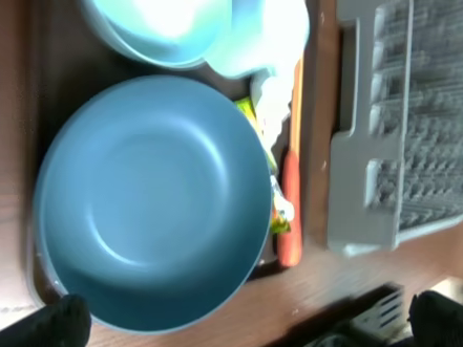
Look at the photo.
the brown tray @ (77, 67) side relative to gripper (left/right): left
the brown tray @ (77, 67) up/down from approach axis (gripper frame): up: 0.042 m
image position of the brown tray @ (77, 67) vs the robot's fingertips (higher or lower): higher
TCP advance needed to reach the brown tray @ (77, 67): 0.203 m
